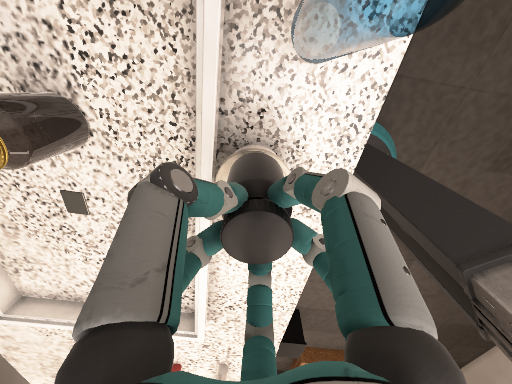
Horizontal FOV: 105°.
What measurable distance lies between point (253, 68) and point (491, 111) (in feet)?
5.09

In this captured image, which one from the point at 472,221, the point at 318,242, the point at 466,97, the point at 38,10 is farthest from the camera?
the point at 466,97

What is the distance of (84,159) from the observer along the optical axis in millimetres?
281

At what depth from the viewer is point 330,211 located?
64 mm

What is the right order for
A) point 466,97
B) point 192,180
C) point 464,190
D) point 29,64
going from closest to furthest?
point 192,180 → point 29,64 → point 466,97 → point 464,190

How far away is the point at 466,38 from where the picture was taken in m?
0.91

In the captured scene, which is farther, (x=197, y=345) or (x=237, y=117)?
(x=197, y=345)

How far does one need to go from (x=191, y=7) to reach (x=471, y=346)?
3846 mm

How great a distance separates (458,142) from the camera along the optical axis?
1143 mm

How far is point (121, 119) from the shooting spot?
0.833ft

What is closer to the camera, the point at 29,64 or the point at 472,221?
the point at 29,64

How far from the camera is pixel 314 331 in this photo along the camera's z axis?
2165mm

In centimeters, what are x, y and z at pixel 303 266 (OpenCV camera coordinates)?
(9.2, 14.5, 38.2)

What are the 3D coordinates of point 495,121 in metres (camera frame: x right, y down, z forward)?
(1.322, -0.389, 1.085)

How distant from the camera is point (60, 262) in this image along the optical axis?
38.6 cm

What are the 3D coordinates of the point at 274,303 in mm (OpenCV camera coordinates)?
(42, 251, 442)

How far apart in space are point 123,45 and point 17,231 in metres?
0.39

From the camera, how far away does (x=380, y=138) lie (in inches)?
34.78

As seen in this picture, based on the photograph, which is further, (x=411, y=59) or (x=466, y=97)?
(x=466, y=97)

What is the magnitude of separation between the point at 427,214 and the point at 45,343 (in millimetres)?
1052

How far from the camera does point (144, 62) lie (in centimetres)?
22.3

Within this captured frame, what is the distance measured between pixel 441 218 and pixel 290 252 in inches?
13.82

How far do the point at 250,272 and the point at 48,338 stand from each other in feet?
2.49
